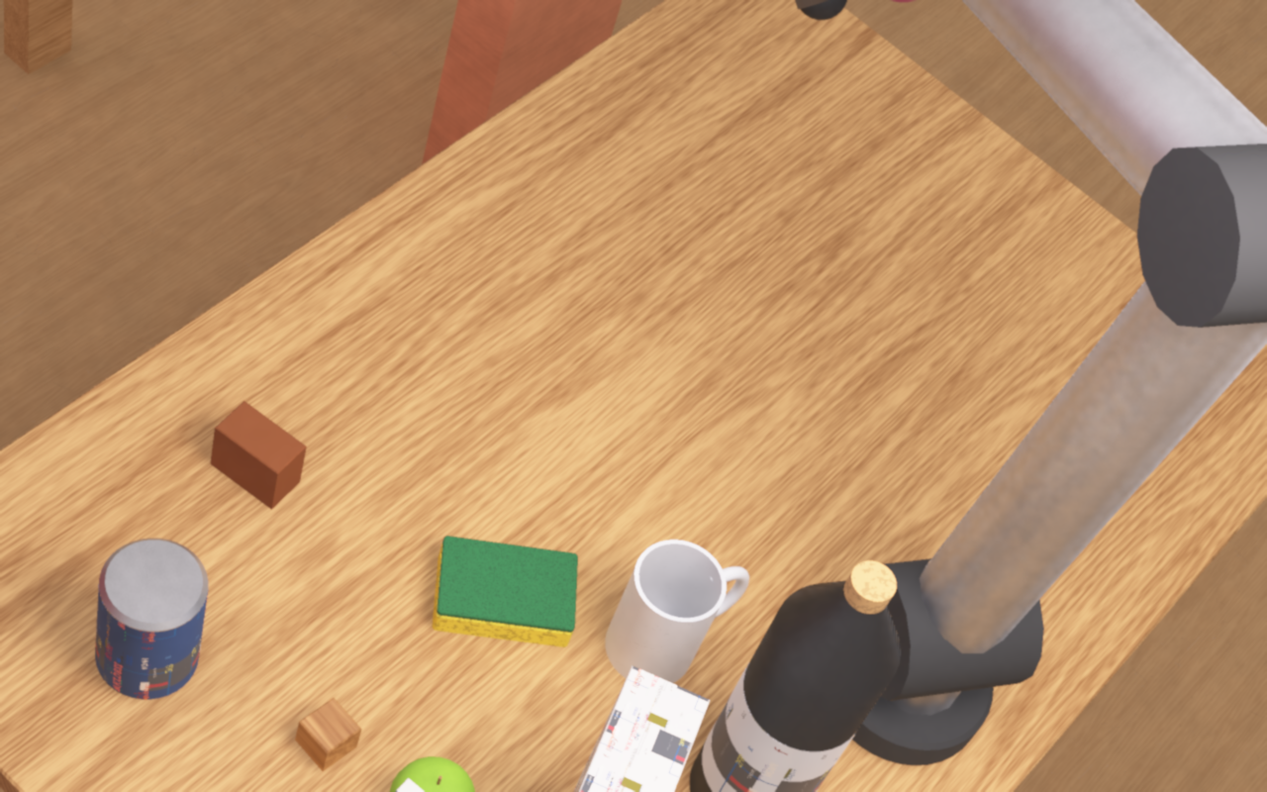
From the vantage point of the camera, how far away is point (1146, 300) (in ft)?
4.176

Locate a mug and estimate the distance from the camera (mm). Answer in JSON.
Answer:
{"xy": [676, 593], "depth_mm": 1682}

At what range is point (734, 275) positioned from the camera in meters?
1.929

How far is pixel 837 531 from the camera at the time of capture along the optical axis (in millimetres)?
1795

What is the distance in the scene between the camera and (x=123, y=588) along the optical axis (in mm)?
1497

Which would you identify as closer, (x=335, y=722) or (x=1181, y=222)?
(x=1181, y=222)

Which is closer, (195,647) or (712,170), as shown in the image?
(195,647)

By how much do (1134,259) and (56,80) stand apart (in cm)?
160.6

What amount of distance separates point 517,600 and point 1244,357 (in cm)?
61.6

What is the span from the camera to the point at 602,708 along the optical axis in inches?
65.05

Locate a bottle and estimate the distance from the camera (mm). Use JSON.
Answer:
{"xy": [805, 688], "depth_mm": 1432}

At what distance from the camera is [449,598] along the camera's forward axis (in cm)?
164.2

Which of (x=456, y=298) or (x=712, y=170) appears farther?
(x=712, y=170)

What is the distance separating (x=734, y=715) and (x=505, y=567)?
0.239 metres

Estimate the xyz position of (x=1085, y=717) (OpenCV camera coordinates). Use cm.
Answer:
(57.3, 40.8, 277.7)

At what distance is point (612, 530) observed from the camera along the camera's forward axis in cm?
174.6

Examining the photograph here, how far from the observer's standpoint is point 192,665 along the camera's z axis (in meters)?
1.570

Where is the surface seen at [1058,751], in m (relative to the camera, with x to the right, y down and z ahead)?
(0.532, 0.445, 2.739)

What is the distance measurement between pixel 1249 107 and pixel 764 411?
6.387ft
